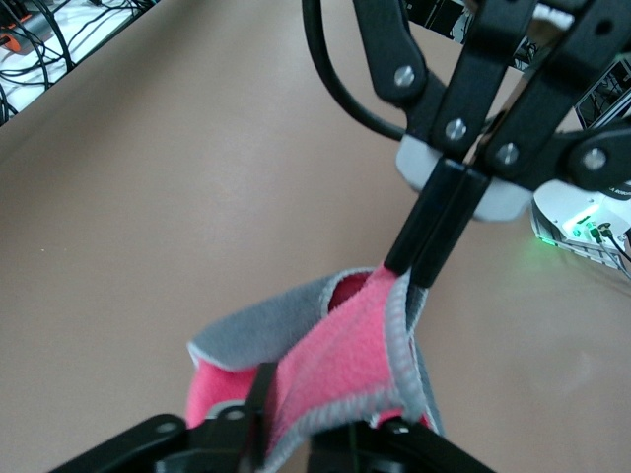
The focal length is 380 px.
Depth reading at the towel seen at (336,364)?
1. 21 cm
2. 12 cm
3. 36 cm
2
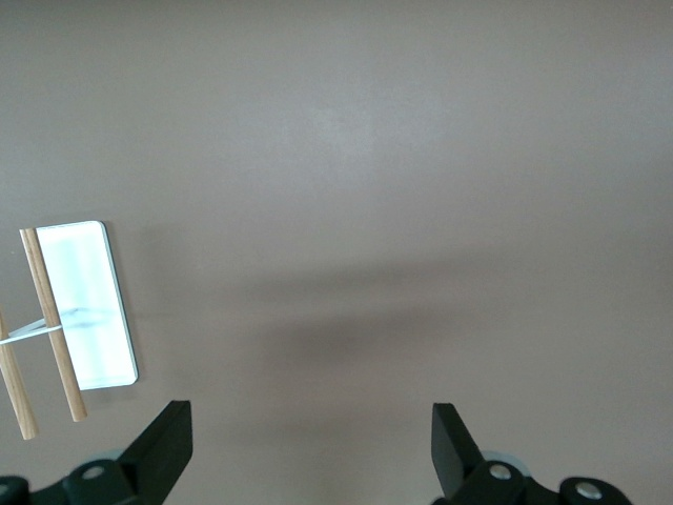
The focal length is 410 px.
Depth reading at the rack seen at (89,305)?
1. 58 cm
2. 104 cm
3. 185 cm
1
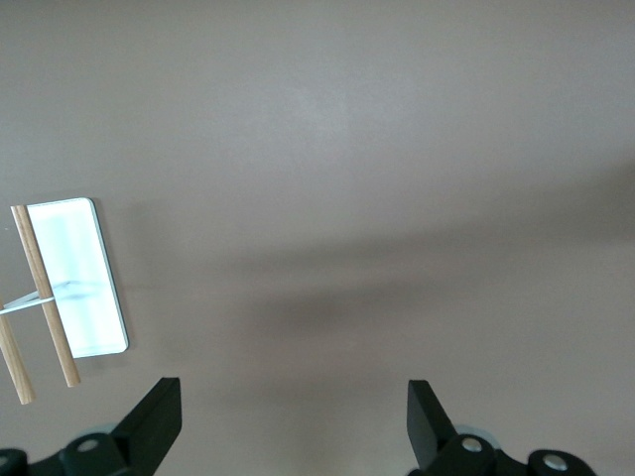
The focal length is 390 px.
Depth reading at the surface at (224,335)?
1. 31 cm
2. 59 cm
2
